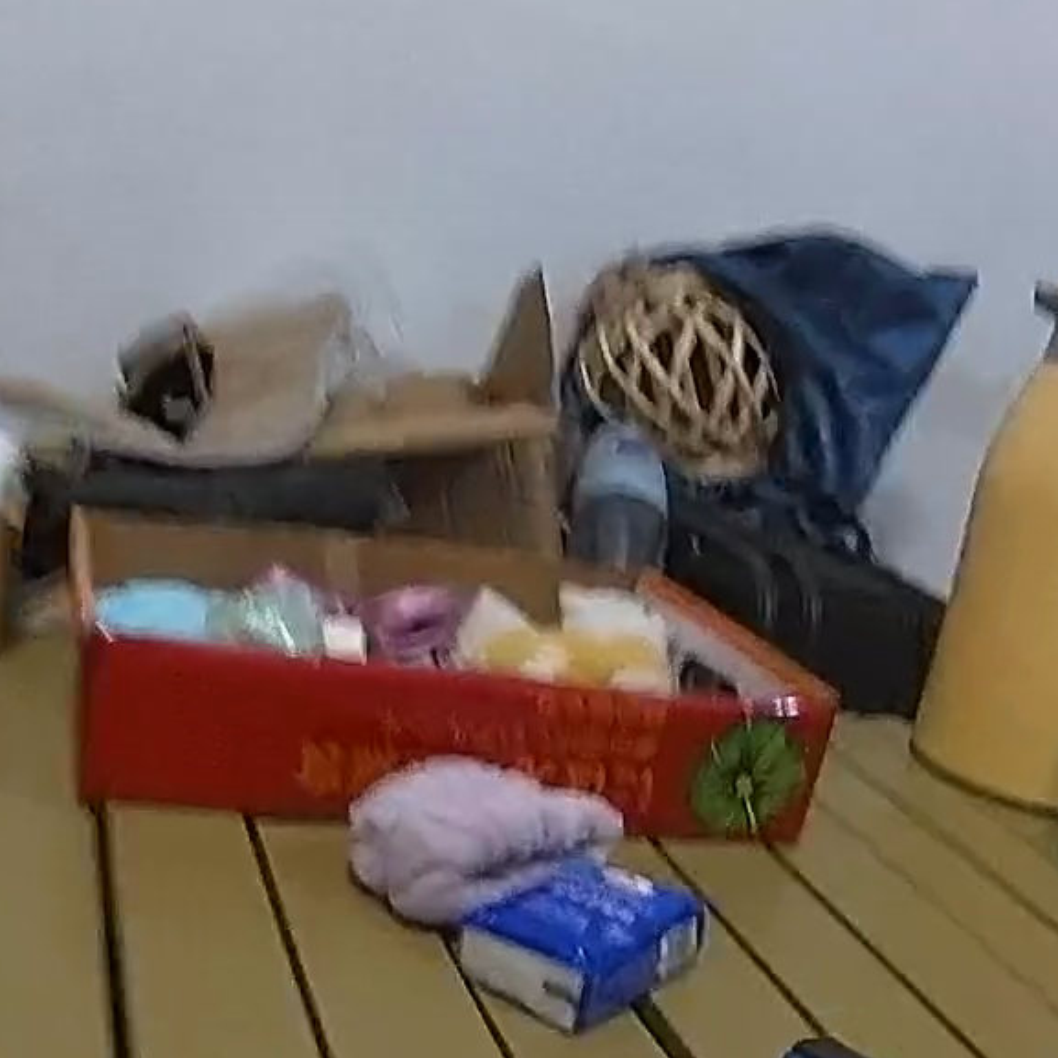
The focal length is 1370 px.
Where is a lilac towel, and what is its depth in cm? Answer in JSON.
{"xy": [451, 837], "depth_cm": 47.8}
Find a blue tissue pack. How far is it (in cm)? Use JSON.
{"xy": [584, 945], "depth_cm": 44.1}
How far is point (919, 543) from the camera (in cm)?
147.7
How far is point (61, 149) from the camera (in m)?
1.176
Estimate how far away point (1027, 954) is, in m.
0.535
